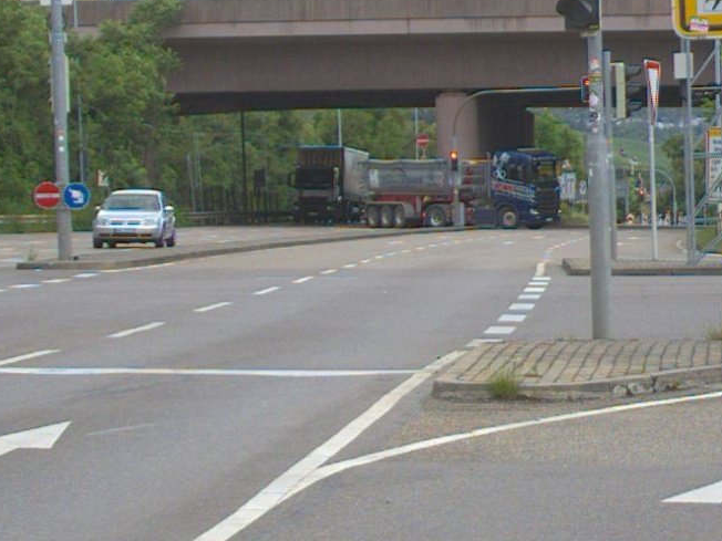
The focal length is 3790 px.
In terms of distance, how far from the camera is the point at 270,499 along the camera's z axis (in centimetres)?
1609

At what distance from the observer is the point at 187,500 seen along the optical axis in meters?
16.1

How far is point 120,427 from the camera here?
2084 cm

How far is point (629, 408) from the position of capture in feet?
72.8

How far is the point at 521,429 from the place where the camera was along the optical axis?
810 inches

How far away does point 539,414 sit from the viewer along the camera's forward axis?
71.7 feet

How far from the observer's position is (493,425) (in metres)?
20.9

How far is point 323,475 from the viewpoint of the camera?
57.0ft

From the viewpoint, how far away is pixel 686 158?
6184 centimetres
